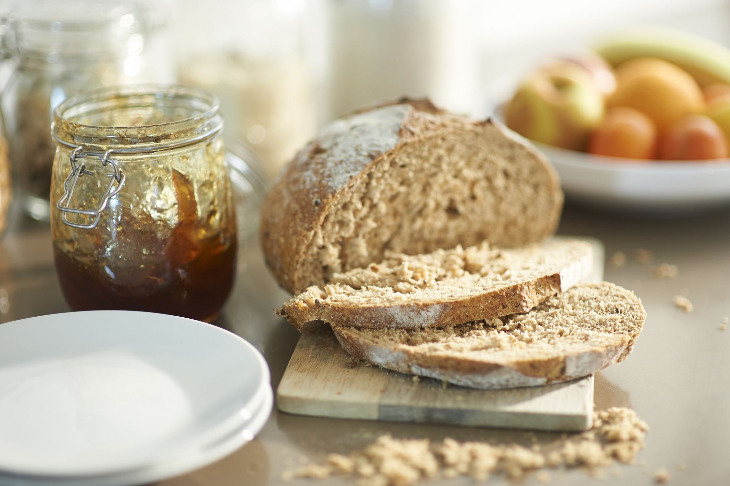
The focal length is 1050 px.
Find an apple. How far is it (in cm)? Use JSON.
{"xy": [556, 107], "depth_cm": 79.4}
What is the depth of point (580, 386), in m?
0.539
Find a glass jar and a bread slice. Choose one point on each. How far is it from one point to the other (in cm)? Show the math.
Glass jar: pixel (142, 201), depth ≈ 55.9 cm
Bread slice: pixel (514, 341), depth ≈ 55.5 cm
Offset in the image plane ≈ 21.0 cm
Depth offset = 55.9 - 55.5 = 0.4 cm
Distance = sqrt(offset in the image plane^2 + depth offset^2) = sqrt(21.0^2 + 0.4^2) = 21.0 cm
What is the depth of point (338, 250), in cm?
61.8
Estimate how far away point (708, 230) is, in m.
0.762
